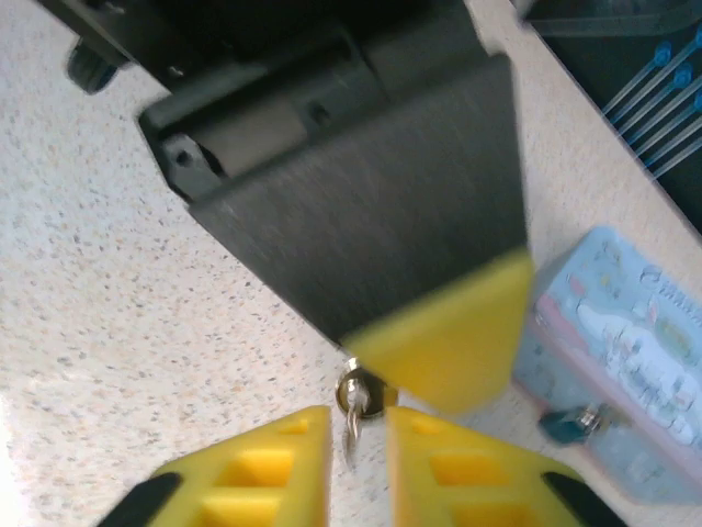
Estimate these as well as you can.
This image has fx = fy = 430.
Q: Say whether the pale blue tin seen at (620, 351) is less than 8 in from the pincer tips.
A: No.
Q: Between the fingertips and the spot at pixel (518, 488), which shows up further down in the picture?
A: The spot at pixel (518, 488).
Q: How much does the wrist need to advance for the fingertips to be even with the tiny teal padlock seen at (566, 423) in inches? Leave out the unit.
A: 6.3
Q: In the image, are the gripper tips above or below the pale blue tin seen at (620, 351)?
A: Below.
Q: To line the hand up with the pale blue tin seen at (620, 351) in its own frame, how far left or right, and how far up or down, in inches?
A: right: 7.1, down: 4.2
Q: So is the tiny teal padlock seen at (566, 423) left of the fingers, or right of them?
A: right
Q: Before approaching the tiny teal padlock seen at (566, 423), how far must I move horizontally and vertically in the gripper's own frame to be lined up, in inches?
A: right: 6.0, down: 6.5
